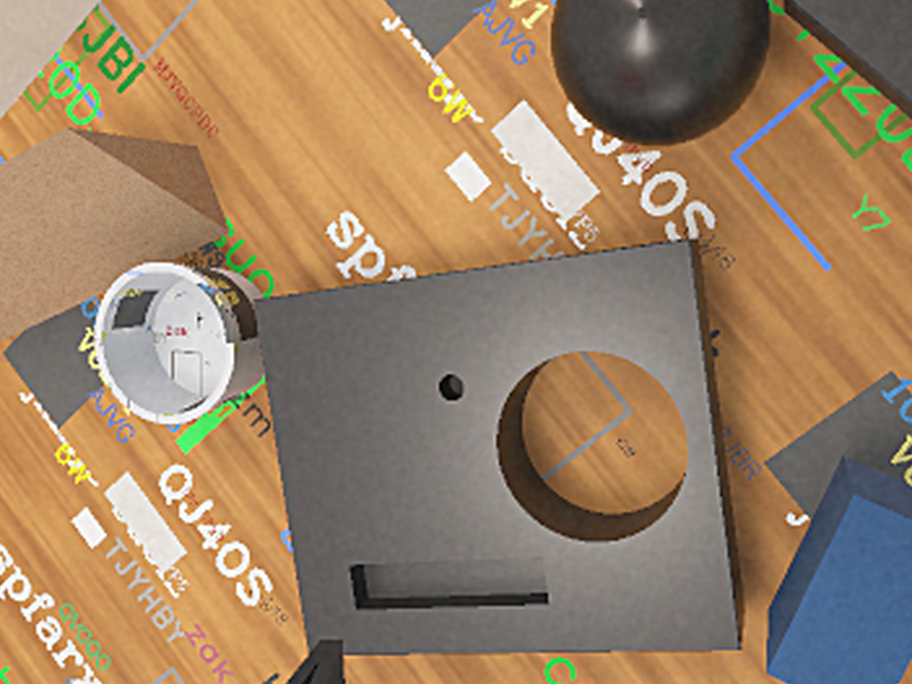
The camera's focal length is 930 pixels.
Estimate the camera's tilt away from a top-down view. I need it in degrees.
20
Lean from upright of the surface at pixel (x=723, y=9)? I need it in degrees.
50
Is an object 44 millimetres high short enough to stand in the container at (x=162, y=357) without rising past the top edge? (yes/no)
No
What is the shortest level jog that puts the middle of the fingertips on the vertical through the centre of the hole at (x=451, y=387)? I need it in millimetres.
76
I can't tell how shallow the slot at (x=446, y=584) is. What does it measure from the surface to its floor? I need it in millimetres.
9
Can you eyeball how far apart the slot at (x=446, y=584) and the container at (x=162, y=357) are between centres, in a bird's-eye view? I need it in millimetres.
116
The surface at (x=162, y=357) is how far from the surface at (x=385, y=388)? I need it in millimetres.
94
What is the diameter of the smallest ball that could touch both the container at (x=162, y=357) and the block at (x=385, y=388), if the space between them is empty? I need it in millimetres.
7
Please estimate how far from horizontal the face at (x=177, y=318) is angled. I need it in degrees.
0
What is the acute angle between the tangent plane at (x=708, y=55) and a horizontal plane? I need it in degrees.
38
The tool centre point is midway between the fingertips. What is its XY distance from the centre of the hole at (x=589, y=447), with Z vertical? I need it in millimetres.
33
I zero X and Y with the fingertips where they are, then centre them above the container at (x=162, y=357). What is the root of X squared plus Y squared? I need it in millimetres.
171
